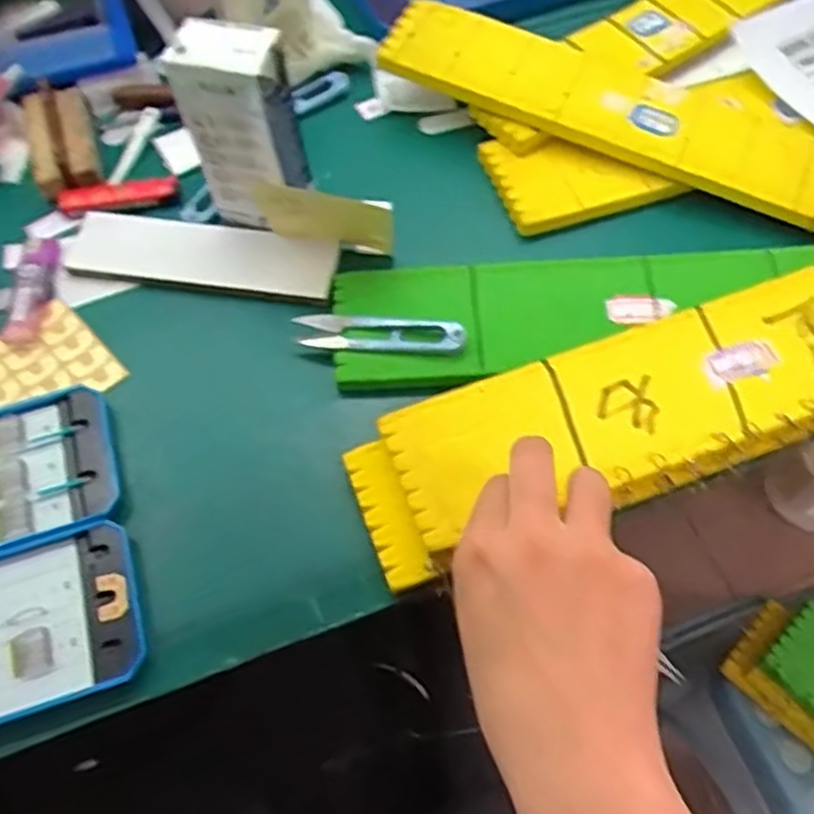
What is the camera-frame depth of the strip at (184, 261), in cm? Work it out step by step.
Edges: (71, 241), (335, 272)
Real span parallel to the image plane ≈ 16.4 cm
Span in pixels = √((335 - 71)² + (272 - 241)²) = 266 px
Focal length ≈ 760 px
Distance = focal length × real span / span in pixels = 760 × 16.4 / 266 = 46.9 cm
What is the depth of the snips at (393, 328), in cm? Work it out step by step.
Edges: (293, 323), (465, 330)
Real span parallel to the image plane ≈ 10.1 cm
Span in pixels = √((465 - 293)² + (330 - 323)²) = 172 px
Distance = focal length × real span / span in pixels = 760 × 10.1 / 172 = 44.6 cm
